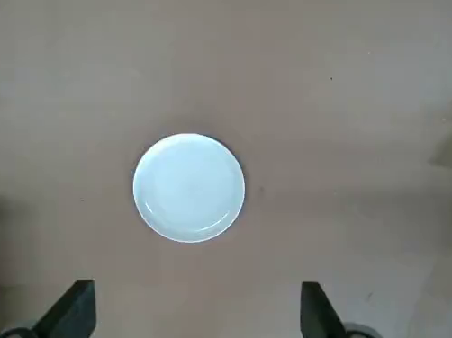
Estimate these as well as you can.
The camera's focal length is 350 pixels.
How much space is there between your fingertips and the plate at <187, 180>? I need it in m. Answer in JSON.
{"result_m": 0.432}

